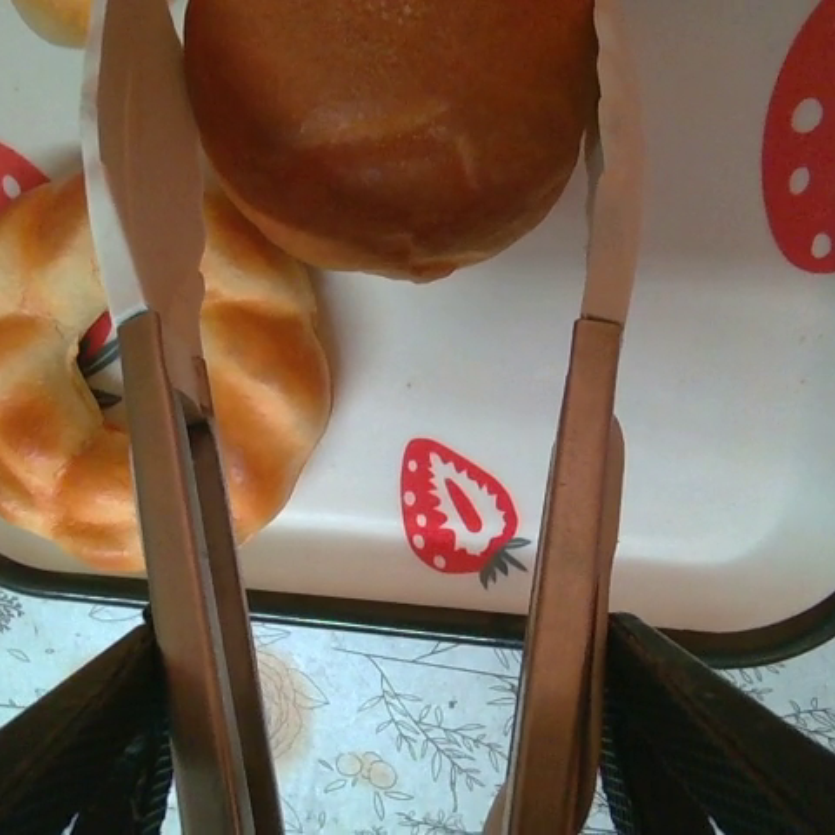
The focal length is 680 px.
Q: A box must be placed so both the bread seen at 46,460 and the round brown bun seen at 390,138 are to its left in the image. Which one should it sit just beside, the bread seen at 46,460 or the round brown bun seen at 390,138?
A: the round brown bun
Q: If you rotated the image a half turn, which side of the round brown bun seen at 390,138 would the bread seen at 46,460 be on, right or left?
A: right
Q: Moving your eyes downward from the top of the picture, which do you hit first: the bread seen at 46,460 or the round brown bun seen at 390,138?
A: the round brown bun
